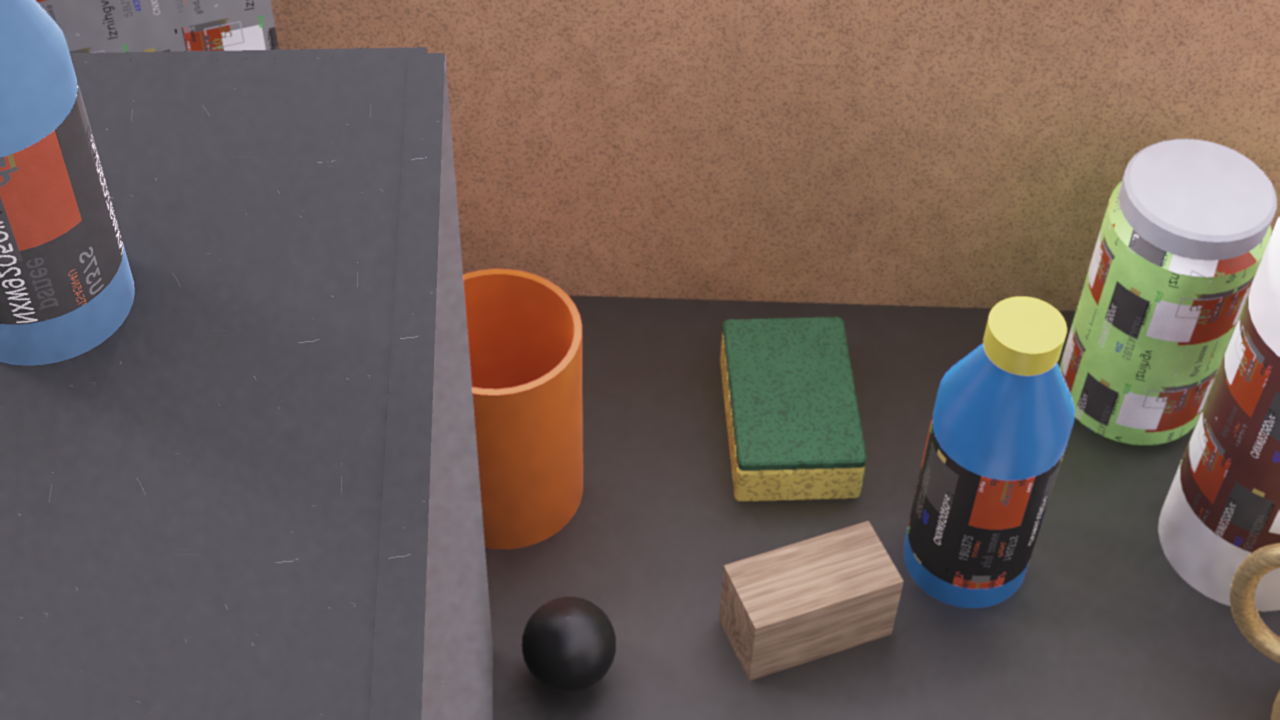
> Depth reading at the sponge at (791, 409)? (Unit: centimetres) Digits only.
81.4
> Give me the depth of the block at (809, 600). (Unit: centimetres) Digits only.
73.0
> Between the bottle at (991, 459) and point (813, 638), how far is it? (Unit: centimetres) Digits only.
11.2
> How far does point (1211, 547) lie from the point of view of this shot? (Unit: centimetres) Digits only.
76.4
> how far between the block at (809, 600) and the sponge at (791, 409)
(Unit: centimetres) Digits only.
11.4
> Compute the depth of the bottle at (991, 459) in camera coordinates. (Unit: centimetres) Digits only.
70.1
